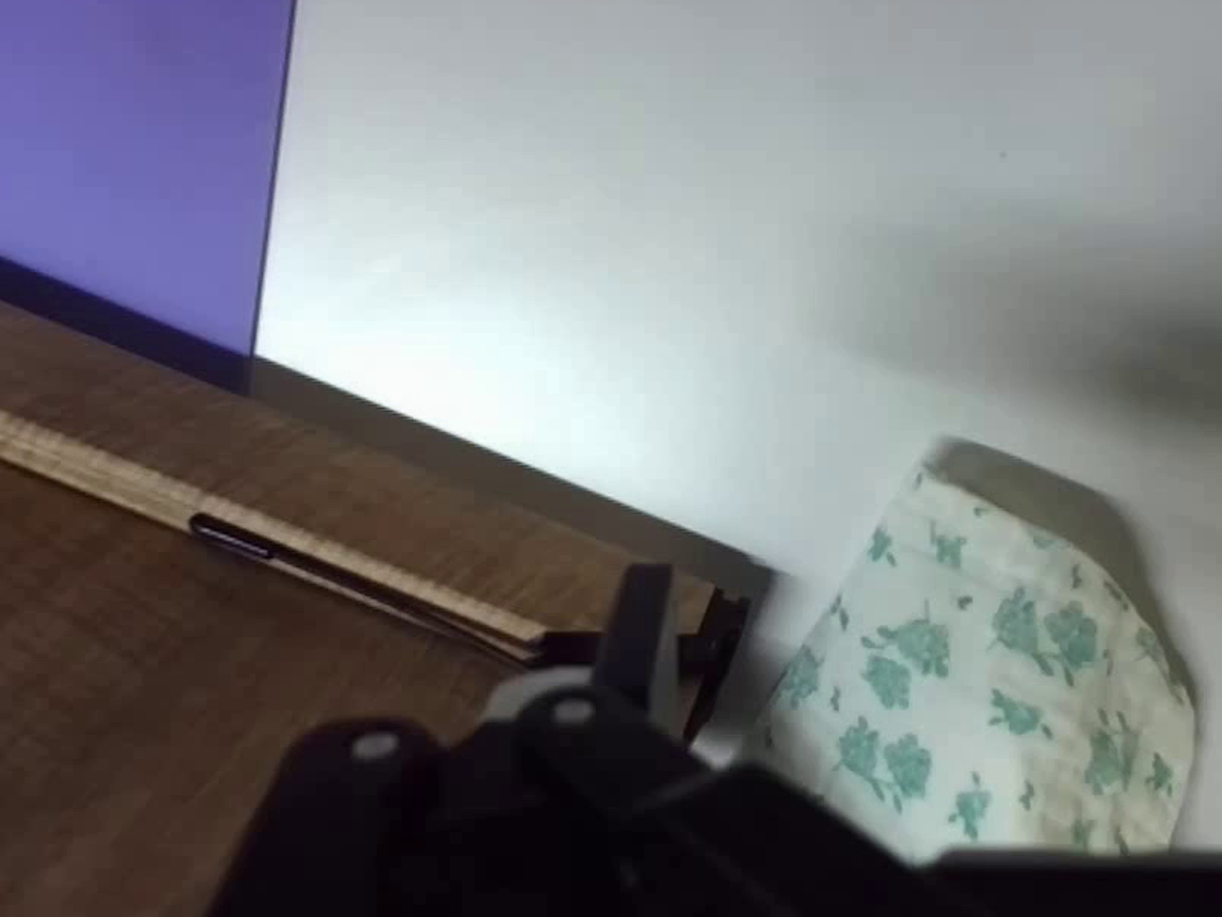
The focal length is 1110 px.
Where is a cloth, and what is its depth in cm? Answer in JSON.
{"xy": [979, 720], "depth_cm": 25.3}
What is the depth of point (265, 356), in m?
0.295
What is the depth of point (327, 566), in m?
0.254
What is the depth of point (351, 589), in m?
0.256
